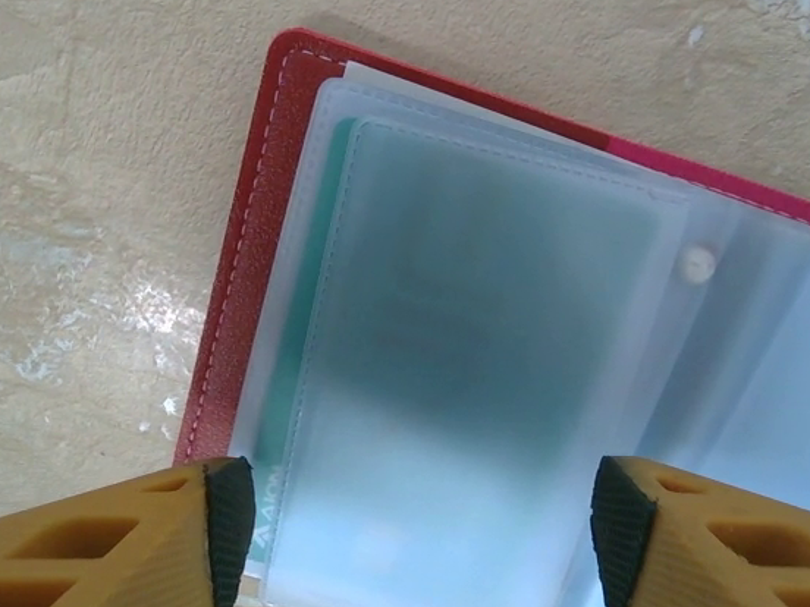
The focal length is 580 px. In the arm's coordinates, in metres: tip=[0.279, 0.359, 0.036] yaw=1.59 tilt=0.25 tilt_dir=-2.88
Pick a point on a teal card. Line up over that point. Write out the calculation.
Teal card: pixel (465, 370)
Where the gripper would land: (425, 457)
Offset right in the image: about 0.006 m
Offset up in the image: about 0.017 m
Image right, in the arm's axes = (cos(yaw), sin(yaw)) = (cos(1.59), sin(1.59)) = (-0.019, 1.000)
Image up, in the arm's axes = (-sin(yaw), cos(yaw)) = (-1.000, -0.019)
Move = offset right * image right + offset up * image up = 0.006 * (-0.019, 1.000) + 0.017 * (-1.000, -0.019) = (-0.017, 0.006) m
Target = tip + move = (0.279, 0.359) + (-0.017, 0.006) = (0.262, 0.365) m
Distance to move = sqrt((-0.017)^2 + 0.006^2) = 0.018 m
Lined up before moving (within 0.02 m)? 0.018 < 0.02, so yes
